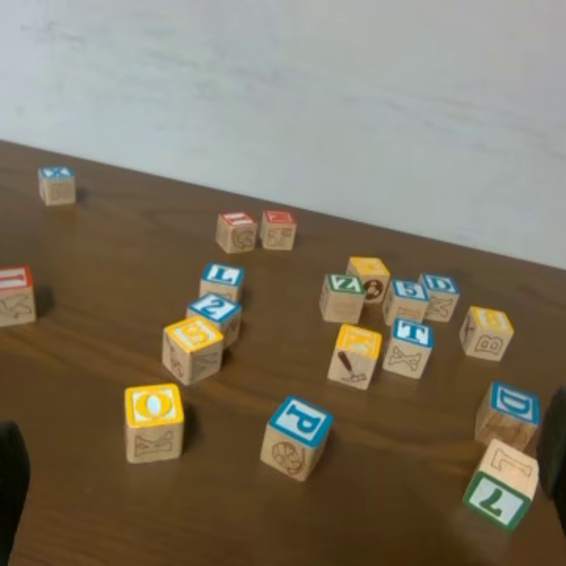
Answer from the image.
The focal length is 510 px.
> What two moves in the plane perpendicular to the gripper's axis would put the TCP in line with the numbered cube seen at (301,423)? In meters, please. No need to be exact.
right 0.01 meters / down 0.12 meters
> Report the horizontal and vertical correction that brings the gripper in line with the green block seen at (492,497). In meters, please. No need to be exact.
right 0.12 meters / down 0.16 meters
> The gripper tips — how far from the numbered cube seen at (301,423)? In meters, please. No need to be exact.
0.19 meters
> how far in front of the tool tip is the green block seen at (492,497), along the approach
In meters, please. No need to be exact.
0.14 meters
